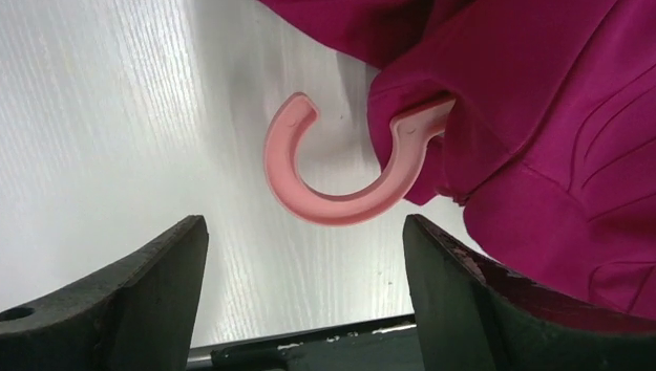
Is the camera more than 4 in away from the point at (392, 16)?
Yep
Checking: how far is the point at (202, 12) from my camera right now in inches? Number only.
8.0
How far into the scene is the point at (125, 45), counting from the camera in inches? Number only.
8.1
